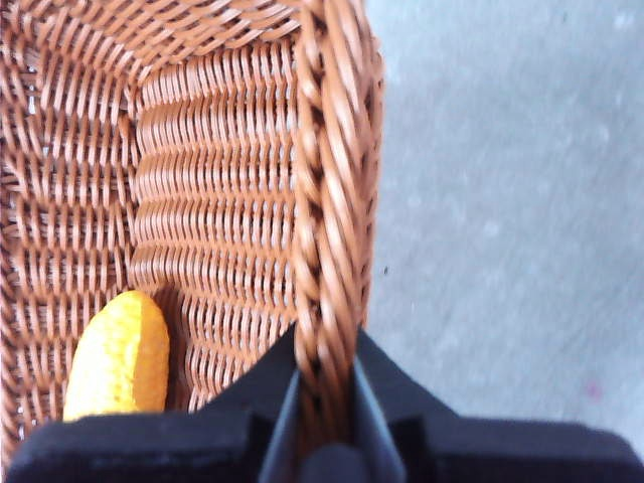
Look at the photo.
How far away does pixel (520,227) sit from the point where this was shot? Approx. 334mm.
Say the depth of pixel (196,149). Approx. 211mm.
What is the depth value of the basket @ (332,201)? Approx. 92mm.
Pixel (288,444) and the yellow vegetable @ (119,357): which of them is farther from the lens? The yellow vegetable @ (119,357).
